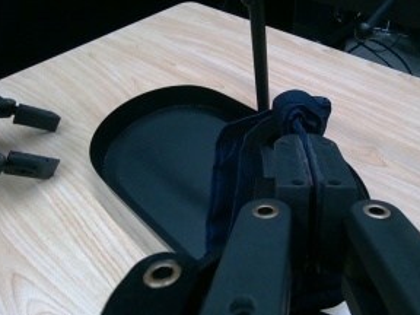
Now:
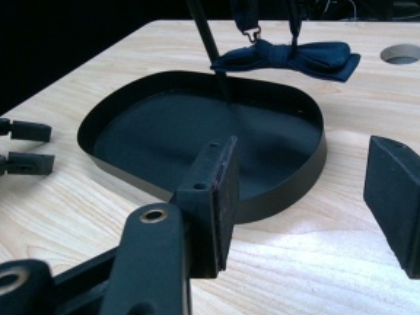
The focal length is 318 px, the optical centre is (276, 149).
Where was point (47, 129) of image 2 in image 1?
[55, 118]
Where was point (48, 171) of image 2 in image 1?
[50, 174]
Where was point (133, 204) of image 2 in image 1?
[141, 252]
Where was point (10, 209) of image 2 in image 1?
[0, 213]
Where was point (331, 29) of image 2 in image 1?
[383, 77]
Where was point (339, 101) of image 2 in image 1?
[383, 178]
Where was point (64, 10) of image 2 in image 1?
out of view
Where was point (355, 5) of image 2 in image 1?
[389, 16]
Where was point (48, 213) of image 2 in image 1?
[43, 233]
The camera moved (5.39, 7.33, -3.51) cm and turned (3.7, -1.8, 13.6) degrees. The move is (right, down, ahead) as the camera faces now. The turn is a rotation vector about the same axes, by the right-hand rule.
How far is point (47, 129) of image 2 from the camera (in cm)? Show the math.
Same point in image 1: (55, 118)
Lens distortion: small
With the camera's turn undone = (55, 118) rotated by (-3.7, 1.8, -13.6) degrees = (71, 189)
Parallax in y = 189 - 129 = 60 px
Pixels from centre = 189 - 149 = 40 px
Depth = (focal length * move down - pixels from centre * move ahead) / parallax = (318 * 7.33 - 40 * (-3.51)) / 60 = (2330.94 - (-140.4)) / 60 = 2471.34 / 60 = 41.2 cm
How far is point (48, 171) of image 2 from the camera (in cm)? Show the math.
Same point in image 1: (50, 174)
Lens distortion: small
With the camera's turn undone = (50, 174) rotated by (-3.7, 1.8, -13.6) degrees = (76, 245)
Parallax in y = 245 - 171 = 74 px
Pixels from centre = 245 - 149 = 96 px
Depth = (focal length * move down - pixels from centre * move ahead) / parallax = (318 * 7.33 - 96 * (-3.51)) / 74 = (2330.94 - (-336.96)) / 74 = 2667.9 / 74 = 36.1 cm
